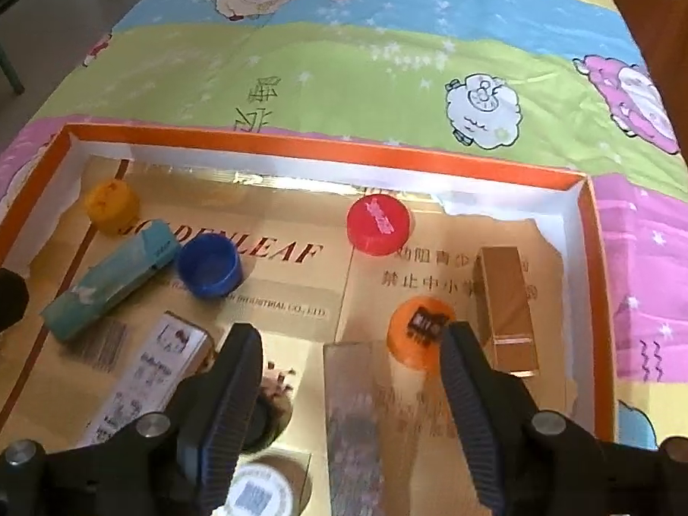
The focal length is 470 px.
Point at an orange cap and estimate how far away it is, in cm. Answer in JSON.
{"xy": [416, 326], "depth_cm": 18.5}
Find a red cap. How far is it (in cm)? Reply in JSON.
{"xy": [378, 220], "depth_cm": 21.8}
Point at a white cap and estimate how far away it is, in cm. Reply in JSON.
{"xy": [260, 508], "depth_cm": 13.9}
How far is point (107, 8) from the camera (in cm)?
154.7
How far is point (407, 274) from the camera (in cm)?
21.5
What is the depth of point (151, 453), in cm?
6.9
